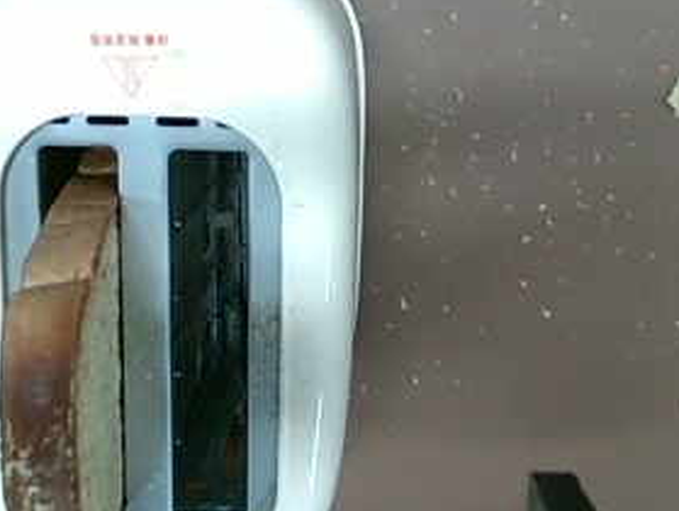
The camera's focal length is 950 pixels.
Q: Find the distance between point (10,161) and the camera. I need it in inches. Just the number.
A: 11.5
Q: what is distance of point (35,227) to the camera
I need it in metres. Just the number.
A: 0.303
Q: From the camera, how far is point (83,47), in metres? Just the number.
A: 0.279
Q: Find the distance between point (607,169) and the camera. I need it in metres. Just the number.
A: 0.453
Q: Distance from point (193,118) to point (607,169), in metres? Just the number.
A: 0.238
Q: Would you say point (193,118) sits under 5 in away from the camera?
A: no
